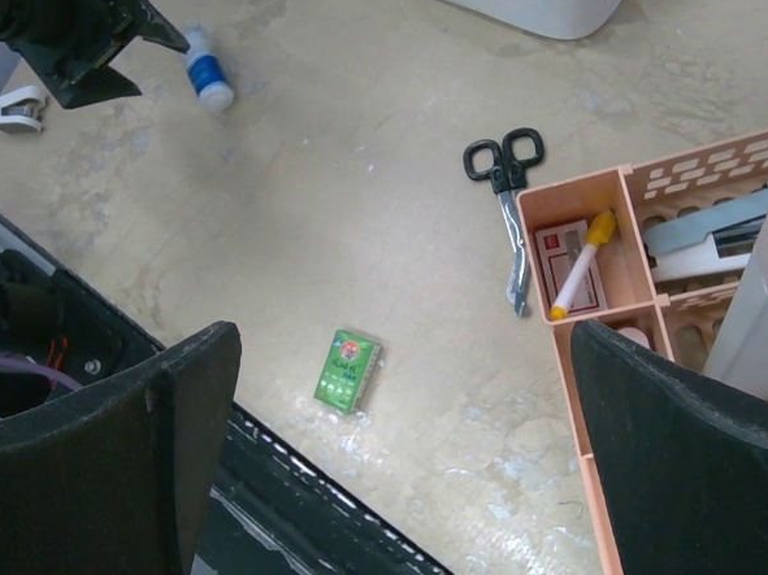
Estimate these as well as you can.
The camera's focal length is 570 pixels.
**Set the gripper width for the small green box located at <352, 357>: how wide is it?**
My estimate is 36 millimeters.

